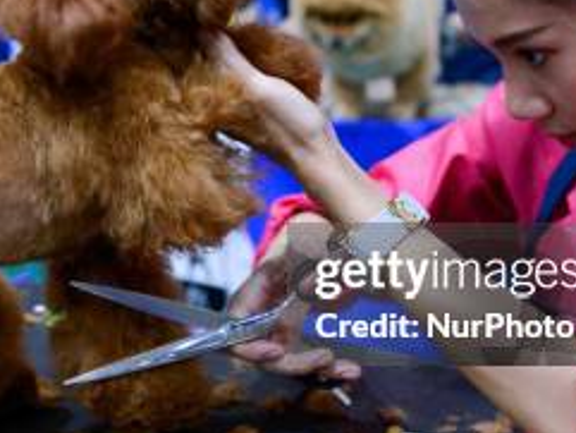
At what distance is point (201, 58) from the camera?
0.69 m

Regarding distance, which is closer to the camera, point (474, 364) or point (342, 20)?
point (474, 364)

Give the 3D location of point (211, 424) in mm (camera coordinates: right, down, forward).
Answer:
(-66, 175, 870)

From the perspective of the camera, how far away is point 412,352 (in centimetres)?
98

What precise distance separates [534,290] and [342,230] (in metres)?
0.19

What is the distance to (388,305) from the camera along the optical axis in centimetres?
94

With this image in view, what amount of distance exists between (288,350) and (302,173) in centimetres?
21

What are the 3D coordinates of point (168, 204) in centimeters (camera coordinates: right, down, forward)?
(-8, -1, 66)

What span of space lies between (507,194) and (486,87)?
3.85 feet

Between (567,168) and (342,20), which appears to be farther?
(342,20)

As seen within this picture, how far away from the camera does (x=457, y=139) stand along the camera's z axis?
1012mm

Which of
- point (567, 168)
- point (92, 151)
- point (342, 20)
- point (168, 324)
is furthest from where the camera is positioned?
point (342, 20)

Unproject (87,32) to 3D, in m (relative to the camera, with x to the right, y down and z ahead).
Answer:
(-0.12, -0.11, 0.61)

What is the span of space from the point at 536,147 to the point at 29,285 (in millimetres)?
579

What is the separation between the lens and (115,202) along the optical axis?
2.23 ft

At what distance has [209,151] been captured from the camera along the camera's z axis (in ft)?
2.23

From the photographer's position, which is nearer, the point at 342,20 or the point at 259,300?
the point at 259,300

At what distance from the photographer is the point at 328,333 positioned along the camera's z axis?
0.90m

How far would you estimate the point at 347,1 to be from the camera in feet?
5.80

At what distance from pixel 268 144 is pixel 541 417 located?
0.27m

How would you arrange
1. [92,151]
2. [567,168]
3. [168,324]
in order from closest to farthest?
[92,151] < [168,324] < [567,168]

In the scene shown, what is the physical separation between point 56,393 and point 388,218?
0.35m

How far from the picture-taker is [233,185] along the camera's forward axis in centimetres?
70
